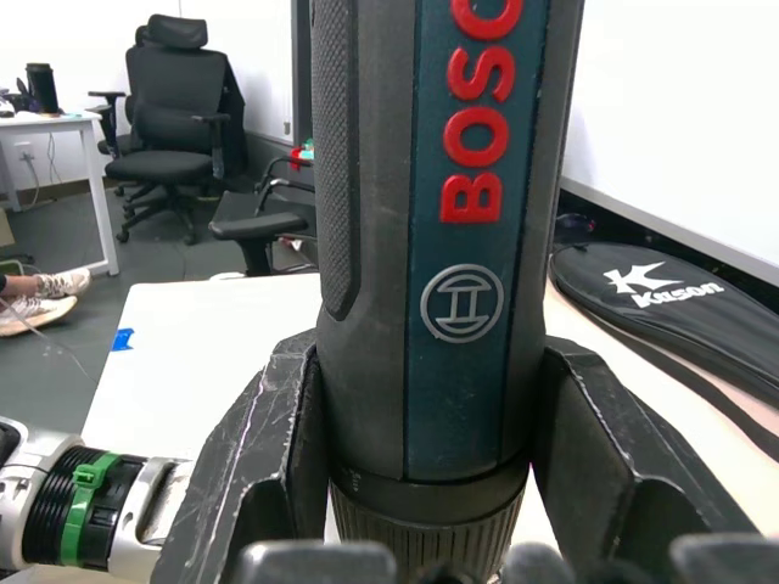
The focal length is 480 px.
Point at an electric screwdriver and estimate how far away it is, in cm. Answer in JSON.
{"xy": [442, 97], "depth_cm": 5.8}
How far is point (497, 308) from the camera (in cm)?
6.6
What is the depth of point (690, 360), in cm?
50.6
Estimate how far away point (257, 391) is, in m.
0.069
